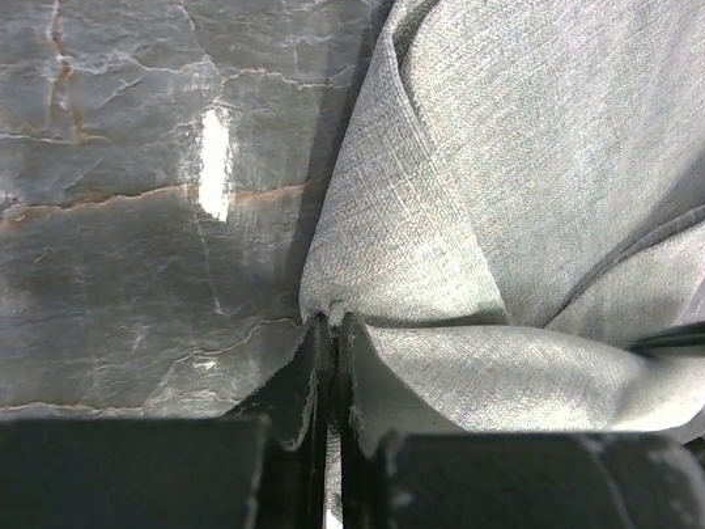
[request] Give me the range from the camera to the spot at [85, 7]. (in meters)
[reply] 0.097 meters
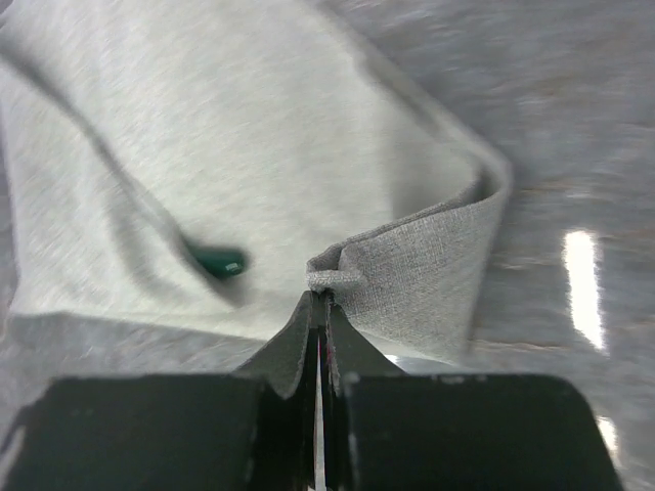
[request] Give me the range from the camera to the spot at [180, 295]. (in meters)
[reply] 0.243 meters
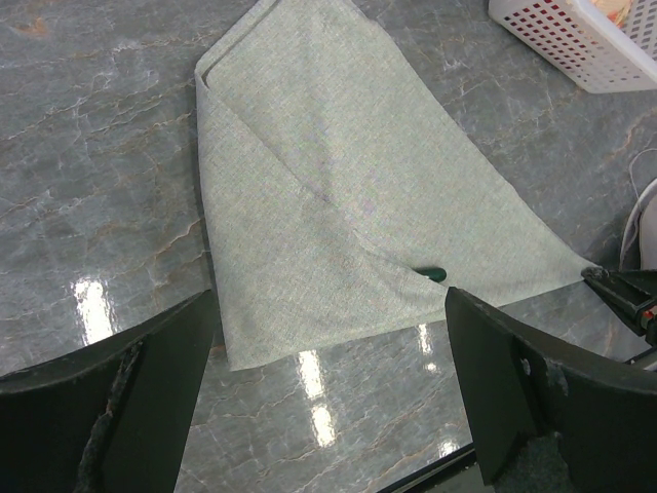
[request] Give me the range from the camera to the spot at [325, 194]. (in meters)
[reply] 0.361 meters
